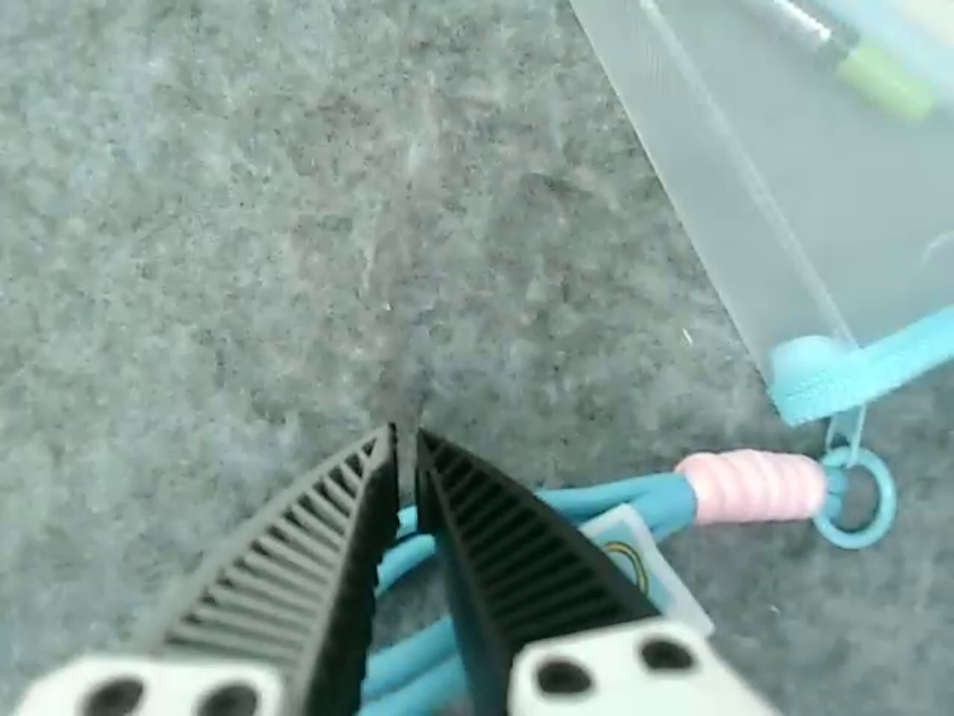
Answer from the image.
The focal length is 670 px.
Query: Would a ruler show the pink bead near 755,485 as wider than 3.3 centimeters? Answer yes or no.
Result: no
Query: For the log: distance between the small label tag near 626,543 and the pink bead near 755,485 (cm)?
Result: 3.7 centimeters
